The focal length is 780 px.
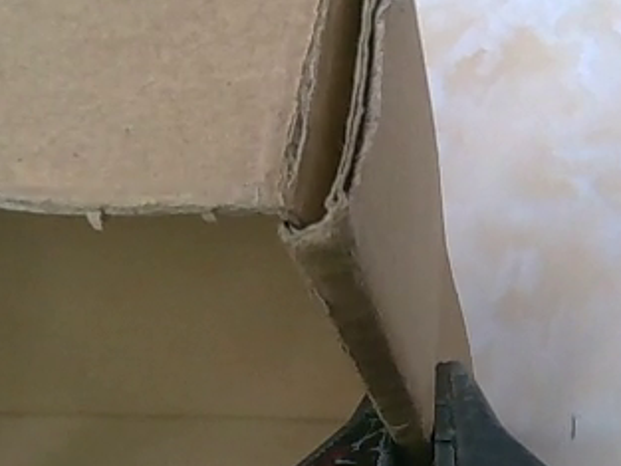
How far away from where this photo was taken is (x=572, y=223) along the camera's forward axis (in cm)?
25.4

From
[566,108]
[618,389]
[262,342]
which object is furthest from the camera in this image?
[566,108]

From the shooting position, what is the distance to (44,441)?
0.871 ft

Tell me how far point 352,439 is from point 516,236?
169mm

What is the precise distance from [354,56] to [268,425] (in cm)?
18.1

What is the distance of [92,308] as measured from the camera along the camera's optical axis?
0.665 ft

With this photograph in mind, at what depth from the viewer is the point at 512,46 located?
0.960 feet

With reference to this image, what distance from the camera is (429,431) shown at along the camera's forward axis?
0.351 feet

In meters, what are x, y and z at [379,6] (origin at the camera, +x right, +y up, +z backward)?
(0.008, 0.025, -0.087)

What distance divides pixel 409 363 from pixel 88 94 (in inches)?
1.89

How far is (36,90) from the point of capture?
0.284 ft

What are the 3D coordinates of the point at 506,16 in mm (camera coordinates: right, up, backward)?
(77, 84, -299)

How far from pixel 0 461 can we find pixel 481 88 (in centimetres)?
20.9

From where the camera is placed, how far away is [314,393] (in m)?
0.23

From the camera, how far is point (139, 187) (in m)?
0.07

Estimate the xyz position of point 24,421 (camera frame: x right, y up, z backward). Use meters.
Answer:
(-0.093, -0.062, -0.269)

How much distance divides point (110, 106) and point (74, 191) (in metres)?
0.01

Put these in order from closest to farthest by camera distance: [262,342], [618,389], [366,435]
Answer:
[366,435]
[262,342]
[618,389]

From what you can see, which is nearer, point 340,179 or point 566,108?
point 340,179

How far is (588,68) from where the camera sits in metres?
0.28

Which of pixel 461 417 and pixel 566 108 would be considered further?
pixel 566 108

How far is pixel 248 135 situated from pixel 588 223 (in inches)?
8.07
